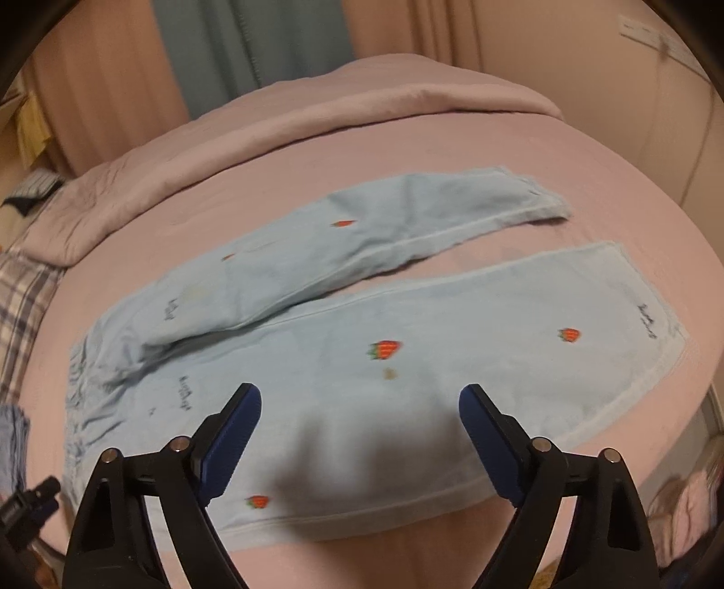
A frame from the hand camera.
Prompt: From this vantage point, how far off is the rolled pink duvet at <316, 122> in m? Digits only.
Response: 0.475

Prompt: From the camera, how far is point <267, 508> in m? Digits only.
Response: 0.141

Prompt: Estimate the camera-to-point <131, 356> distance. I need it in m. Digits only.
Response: 0.203

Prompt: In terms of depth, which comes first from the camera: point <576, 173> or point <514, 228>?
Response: point <514, 228>

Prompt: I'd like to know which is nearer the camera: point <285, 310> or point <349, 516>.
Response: point <349, 516>

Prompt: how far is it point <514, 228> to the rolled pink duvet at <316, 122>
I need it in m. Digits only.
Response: 0.453

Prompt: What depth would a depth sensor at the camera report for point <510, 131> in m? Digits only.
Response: 0.411

